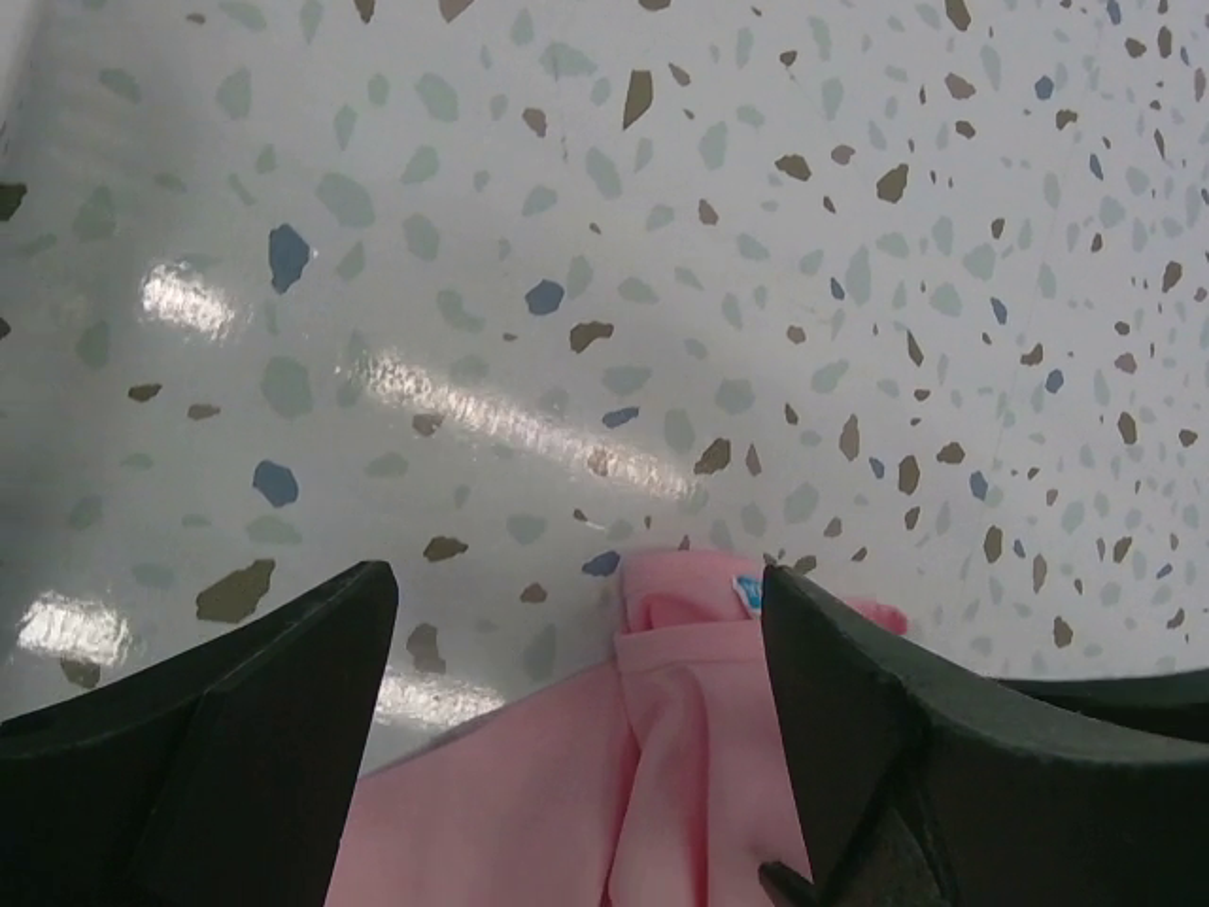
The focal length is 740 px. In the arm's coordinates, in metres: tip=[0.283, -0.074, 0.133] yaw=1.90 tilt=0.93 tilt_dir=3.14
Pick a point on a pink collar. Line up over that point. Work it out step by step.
Pink collar: pixel (699, 633)
Going straight down, the gripper lands at: (448, 532)
Gap right in the image ≈ 0.079 m
Gap up in the image ≈ -0.034 m
Image right, in the arm's axes = (cos(yaw), sin(yaw)) = (cos(1.90), sin(1.90)) = (-0.323, 0.946)
Image up, in the arm's axes = (-sin(yaw), cos(yaw)) = (-0.946, -0.323)
Move = gap right · image right + gap up · image up = 0.079 · (-0.323, 0.946) + (-0.034) · (-0.946, -0.323) = (0.007, 0.086) m
Target = tip + move = (0.283, -0.074) + (0.007, 0.086) = (0.290, 0.012) m
Length of the move = √(0.007² + 0.086²) = 0.086 m
Lined up to begin with (within 0.02 m)? 0.086 ≥ 0.02, so no
